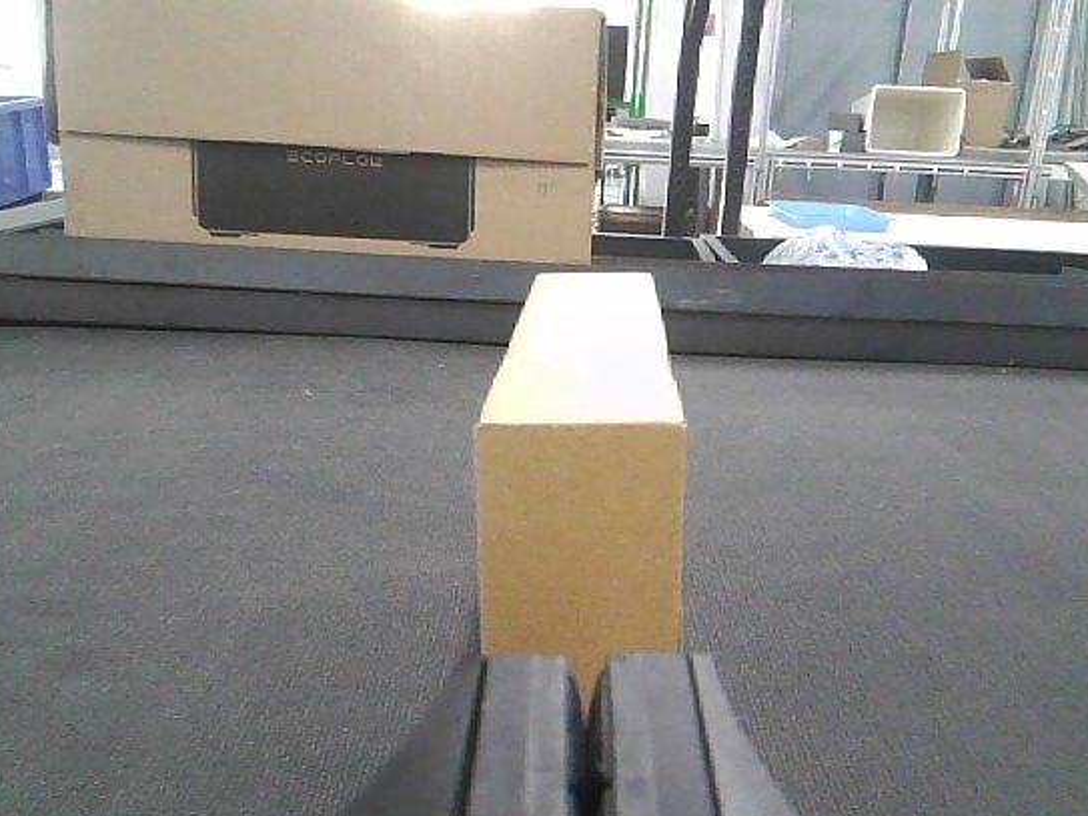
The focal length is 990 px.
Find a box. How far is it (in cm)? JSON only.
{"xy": [578, 482], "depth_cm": 25.1}
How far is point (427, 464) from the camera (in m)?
0.628
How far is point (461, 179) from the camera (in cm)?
89.8
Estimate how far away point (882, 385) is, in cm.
85.9
